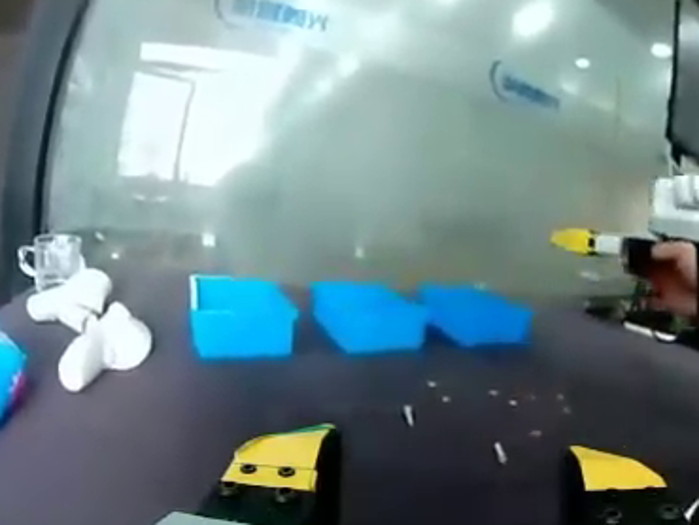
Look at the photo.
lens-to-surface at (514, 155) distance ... 91 centimeters
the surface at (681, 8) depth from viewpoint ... 53 centimeters
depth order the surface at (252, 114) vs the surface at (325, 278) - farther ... The surface at (325, 278)
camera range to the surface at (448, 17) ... 78 centimeters
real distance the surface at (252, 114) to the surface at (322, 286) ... 36 centimeters
